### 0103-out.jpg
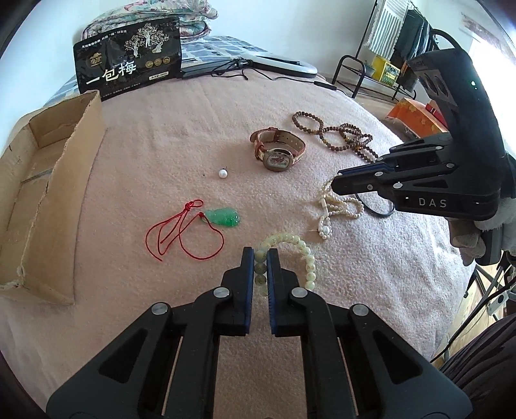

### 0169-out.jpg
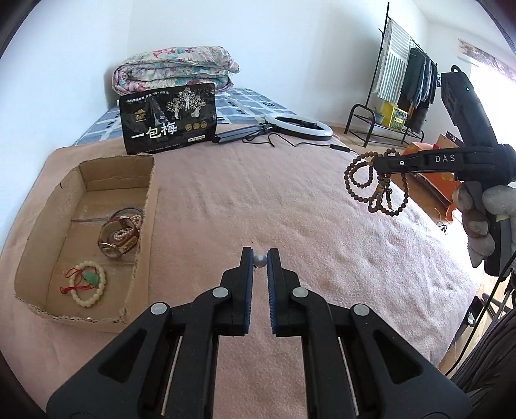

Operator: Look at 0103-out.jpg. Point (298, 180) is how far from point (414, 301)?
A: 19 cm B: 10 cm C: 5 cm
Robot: A: 19 cm
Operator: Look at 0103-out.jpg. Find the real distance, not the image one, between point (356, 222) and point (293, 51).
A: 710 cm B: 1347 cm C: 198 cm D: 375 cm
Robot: C: 198 cm
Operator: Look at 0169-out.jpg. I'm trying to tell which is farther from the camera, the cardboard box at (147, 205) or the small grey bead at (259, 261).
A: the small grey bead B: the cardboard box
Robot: B: the cardboard box
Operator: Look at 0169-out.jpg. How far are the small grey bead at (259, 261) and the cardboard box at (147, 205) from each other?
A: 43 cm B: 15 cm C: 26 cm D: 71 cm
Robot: B: 15 cm
